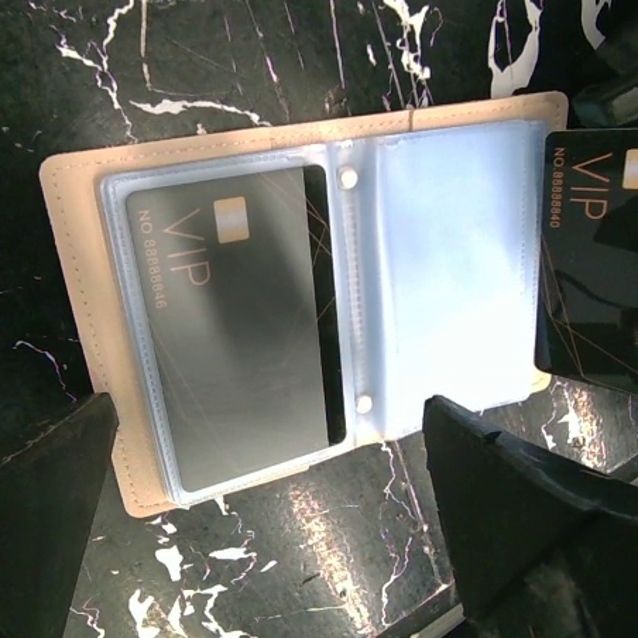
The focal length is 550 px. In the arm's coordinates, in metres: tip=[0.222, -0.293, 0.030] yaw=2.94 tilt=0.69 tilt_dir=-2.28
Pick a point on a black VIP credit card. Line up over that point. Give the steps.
Black VIP credit card: pixel (631, 206)
Where the gripper would land: (251, 392)
Gap right in the picture ≈ 0.102 m
Gap up in the picture ≈ 0.054 m
Picture right, in the arm's axes = (cos(yaw), sin(yaw)) = (cos(2.94), sin(2.94)) = (-0.980, 0.200)
Picture up, in the arm's axes = (-sin(yaw), cos(yaw)) = (-0.200, -0.980)
Move = gap right · picture right + gap up · picture up = 0.102 · (-0.980, 0.200) + 0.054 · (-0.200, -0.980) = (-0.111, -0.033) m
Goal = tip + move = (0.222, -0.293) + (-0.111, -0.033) = (0.111, -0.326) m
Length of the move = √((-0.111)² + (-0.033)²) = 0.116 m
Lined up before moving (within 0.02 m)? 0.116 ≥ 0.02, so no
